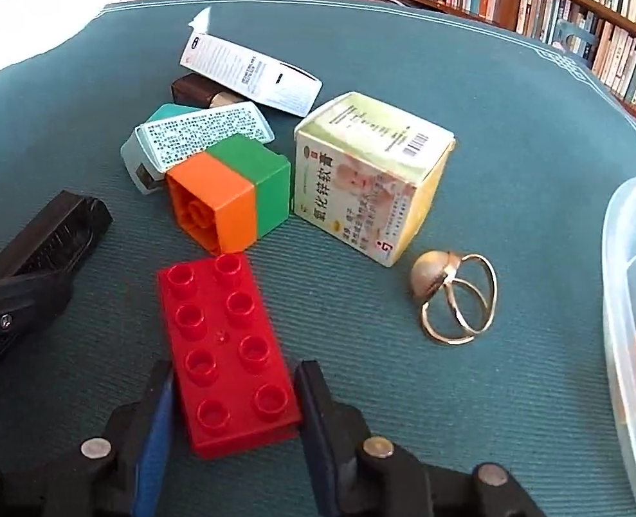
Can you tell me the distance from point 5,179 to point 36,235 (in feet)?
0.313

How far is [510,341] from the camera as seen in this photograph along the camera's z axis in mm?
133

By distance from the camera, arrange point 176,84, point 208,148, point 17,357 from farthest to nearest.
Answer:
point 176,84 > point 208,148 > point 17,357

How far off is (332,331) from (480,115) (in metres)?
0.195

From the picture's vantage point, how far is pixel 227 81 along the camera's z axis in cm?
19.2

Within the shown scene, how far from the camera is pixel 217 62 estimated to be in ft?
0.637

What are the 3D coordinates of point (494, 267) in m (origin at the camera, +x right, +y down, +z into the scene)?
(0.074, 0.003, 0.155)

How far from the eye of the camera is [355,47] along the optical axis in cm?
30.2

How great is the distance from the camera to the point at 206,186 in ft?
0.440

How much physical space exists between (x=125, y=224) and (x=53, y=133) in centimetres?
11.4

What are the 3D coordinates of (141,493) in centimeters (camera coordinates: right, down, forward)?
(-3.2, 4.6, 6.2)

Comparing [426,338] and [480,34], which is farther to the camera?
[480,34]

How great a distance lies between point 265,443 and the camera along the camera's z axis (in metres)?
0.099

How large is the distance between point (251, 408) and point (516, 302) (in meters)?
0.110

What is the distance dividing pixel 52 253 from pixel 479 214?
0.598 feet

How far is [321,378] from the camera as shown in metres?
0.103

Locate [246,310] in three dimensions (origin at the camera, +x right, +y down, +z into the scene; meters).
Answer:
(-0.021, 0.016, 0.117)

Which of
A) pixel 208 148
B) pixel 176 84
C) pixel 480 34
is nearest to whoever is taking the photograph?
pixel 208 148

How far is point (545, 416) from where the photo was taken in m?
0.115

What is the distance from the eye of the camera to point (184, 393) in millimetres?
97

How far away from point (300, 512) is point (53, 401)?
0.286ft

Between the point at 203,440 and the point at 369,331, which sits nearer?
the point at 203,440

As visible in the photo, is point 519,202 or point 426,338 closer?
point 426,338
